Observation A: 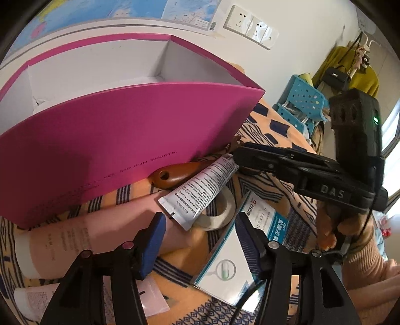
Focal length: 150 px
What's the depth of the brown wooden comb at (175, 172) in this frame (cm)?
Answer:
15.5 cm
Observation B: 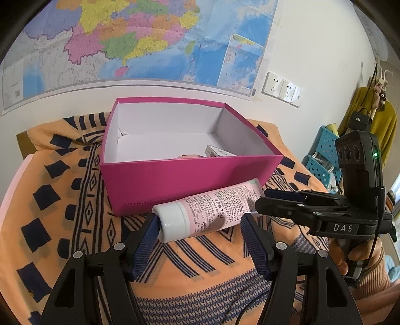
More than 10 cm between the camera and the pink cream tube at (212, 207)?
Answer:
Yes
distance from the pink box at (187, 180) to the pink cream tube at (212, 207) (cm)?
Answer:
7.8 cm
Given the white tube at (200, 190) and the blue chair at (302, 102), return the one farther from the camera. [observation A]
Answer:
The blue chair
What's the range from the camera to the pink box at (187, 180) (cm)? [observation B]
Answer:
20.3 cm
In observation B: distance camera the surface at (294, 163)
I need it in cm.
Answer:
45.9 cm
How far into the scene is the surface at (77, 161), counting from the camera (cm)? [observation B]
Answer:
26.6 cm
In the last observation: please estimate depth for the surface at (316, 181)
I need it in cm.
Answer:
40.9 cm
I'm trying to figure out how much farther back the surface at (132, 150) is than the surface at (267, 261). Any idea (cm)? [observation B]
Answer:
25.7 cm
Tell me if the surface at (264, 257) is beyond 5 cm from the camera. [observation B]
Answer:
Yes
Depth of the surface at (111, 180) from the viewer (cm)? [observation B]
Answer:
15.6 cm
